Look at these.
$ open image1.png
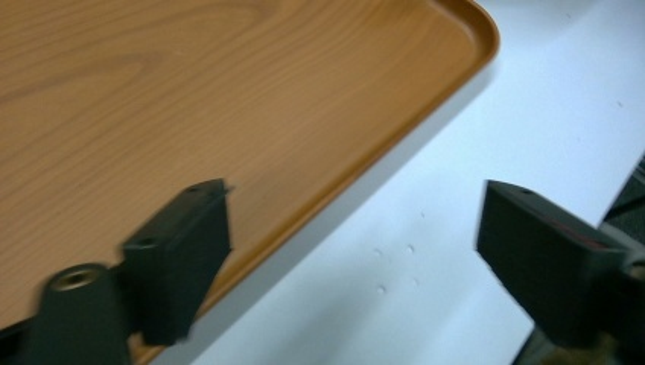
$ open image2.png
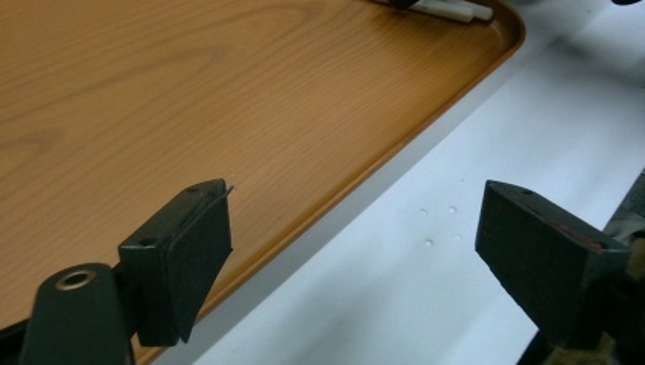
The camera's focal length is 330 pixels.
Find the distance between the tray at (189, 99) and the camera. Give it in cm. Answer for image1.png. About 16.4 cm.
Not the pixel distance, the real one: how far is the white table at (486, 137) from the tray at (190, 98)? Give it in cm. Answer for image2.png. Roughly 16.6 cm.
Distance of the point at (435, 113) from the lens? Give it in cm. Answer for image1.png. About 18.1 cm.
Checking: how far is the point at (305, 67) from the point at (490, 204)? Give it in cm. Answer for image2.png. About 14.2 cm, straight-line.
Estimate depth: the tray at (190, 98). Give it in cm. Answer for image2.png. 18.0 cm, roughly.
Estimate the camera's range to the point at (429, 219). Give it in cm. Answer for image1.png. The depth is 15.5 cm.
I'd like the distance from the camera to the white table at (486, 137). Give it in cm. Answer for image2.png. Somewhere near 18.6 cm.
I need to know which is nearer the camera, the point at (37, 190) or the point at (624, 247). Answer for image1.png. Going with the point at (624, 247).
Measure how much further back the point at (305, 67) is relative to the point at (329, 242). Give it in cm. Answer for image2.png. Depth difference is 4.7 cm.
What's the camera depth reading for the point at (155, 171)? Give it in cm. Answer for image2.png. Estimated at 15.8 cm.
